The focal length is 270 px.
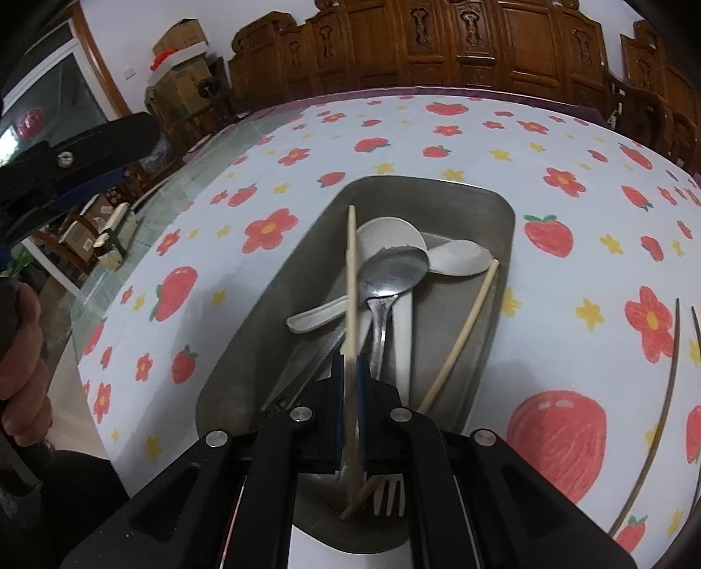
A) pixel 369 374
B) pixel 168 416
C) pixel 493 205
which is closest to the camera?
pixel 369 374

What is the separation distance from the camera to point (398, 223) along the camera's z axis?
0.609ft

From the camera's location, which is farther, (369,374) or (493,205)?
(493,205)

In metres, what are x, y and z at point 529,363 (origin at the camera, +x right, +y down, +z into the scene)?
(0.111, 0.042, 0.135)

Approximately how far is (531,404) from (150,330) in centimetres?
35.8

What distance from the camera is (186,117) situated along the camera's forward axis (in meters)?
1.181

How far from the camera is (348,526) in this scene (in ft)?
0.354

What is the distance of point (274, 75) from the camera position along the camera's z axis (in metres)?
1.144

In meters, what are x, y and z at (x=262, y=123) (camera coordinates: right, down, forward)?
(-0.250, -0.497, 0.635)

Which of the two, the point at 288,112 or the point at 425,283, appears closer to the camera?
the point at 425,283

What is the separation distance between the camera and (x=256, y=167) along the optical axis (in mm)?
410

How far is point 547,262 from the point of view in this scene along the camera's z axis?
0.168 metres

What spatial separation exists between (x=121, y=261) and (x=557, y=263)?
2.228 feet

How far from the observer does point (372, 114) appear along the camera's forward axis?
0.429 metres

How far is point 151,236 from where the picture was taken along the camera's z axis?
41.4cm

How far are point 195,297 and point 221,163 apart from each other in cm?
41.7

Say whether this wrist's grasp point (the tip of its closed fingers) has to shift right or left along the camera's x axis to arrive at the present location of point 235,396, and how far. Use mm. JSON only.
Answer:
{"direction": "left", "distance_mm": 67}

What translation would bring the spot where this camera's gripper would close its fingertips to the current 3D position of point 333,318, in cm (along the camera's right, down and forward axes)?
(-1.1, -2.2, 4.2)

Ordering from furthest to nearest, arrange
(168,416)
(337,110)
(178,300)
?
(337,110) > (178,300) > (168,416)

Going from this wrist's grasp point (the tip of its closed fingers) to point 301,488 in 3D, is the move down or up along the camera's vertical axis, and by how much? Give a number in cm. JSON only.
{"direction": "down", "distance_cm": 7.7}

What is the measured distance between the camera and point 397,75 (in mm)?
896

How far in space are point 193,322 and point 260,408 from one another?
12.9cm

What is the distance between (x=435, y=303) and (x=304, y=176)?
0.259 metres

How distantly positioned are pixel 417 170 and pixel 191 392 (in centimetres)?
31.6

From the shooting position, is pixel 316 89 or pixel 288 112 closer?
pixel 288 112

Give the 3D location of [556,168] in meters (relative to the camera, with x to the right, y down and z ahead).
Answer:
(0.249, -0.152, 0.226)

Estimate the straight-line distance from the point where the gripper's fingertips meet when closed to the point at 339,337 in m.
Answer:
0.052
